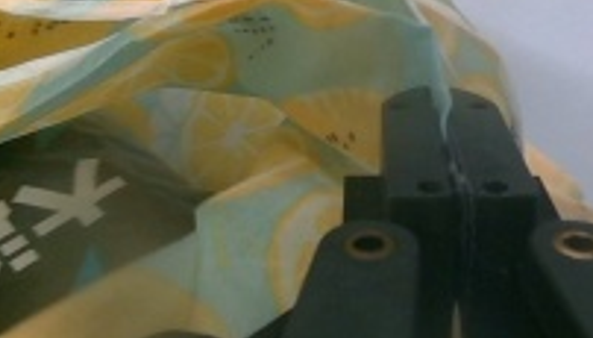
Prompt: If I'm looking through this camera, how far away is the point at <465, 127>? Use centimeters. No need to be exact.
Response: ~9 cm

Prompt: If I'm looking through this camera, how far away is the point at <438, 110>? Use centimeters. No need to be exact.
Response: ~10 cm

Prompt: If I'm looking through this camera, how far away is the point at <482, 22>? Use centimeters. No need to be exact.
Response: ~26 cm

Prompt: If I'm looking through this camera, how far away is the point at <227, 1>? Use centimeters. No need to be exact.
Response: ~11 cm

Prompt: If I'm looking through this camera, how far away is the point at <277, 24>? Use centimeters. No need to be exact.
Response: ~11 cm

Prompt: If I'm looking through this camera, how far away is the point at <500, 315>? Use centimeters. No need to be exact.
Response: ~8 cm

